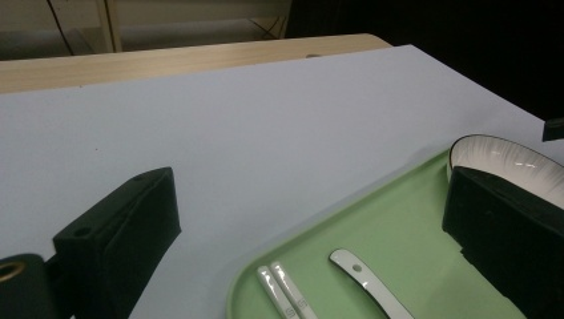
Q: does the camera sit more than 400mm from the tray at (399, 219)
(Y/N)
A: N
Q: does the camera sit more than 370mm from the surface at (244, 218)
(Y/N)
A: N
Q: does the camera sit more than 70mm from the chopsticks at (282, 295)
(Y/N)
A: Y
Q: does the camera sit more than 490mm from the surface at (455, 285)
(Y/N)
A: N
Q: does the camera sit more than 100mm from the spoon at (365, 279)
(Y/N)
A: Y
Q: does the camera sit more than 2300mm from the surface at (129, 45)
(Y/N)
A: N
